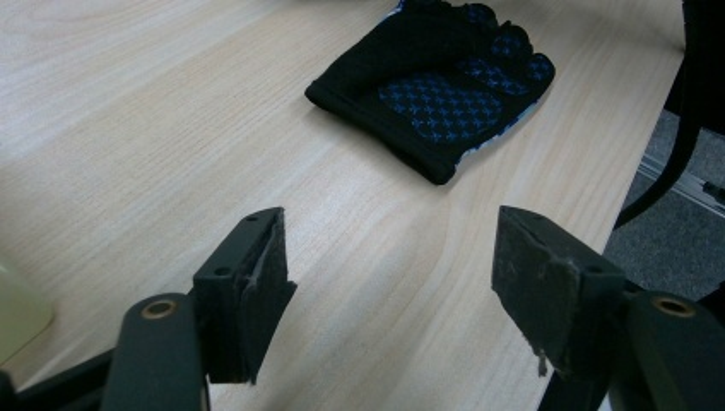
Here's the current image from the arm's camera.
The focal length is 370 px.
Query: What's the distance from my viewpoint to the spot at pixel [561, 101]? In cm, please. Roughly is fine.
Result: 19 cm
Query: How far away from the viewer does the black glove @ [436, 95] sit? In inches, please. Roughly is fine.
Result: 6 in
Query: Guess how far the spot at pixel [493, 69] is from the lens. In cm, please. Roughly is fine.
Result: 18 cm
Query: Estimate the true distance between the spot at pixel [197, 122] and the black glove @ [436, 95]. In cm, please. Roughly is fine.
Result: 10 cm
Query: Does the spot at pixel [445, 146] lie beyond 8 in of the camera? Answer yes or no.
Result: no
